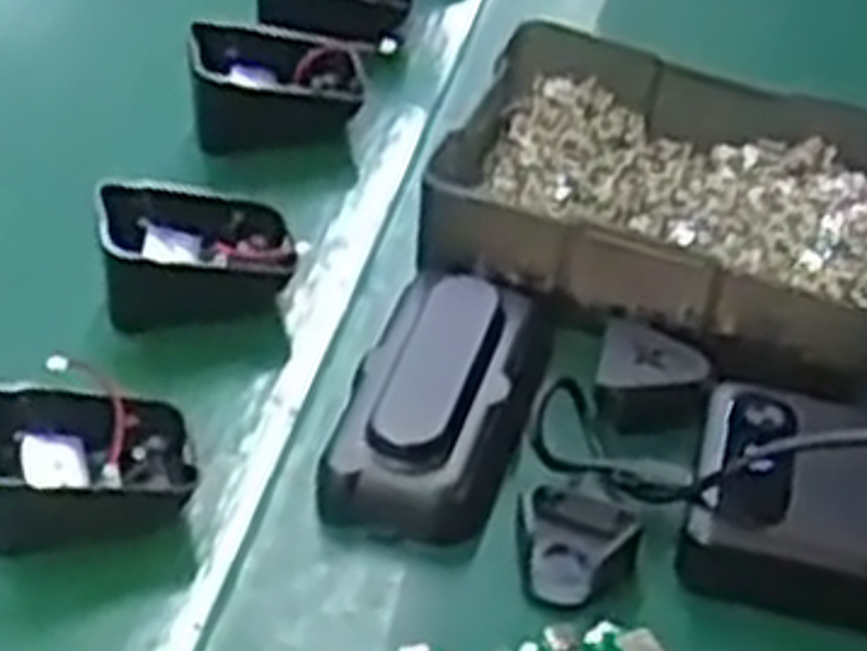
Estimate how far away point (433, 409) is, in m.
0.54
